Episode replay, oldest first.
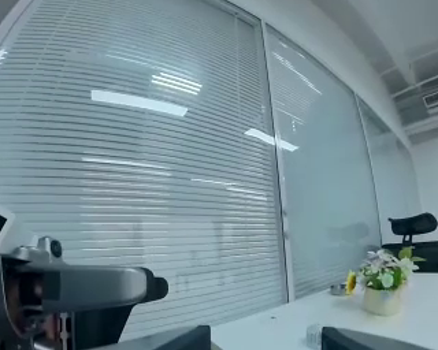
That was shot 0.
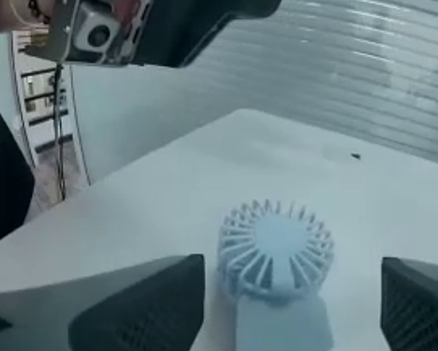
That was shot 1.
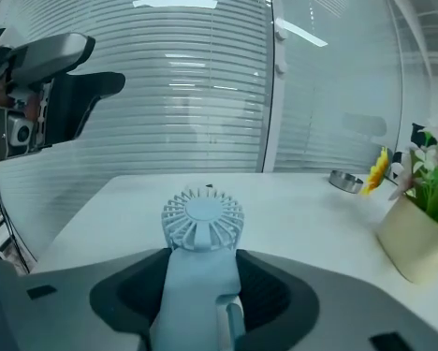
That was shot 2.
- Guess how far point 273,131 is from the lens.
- around 35.3 centimeters
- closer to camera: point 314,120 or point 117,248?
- point 117,248
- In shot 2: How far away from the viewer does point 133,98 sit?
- around 27.5 centimeters
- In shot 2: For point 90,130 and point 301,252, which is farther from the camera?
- point 90,130
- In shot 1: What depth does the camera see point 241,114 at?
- around 40.2 centimeters
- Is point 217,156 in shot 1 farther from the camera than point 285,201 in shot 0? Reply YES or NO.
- NO
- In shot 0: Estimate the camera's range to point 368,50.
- around 221.8 centimeters
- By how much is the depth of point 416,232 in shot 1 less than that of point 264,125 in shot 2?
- 18.7 centimeters
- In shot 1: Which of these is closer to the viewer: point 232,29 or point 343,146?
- point 343,146
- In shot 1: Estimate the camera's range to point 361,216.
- around 20.2 centimeters
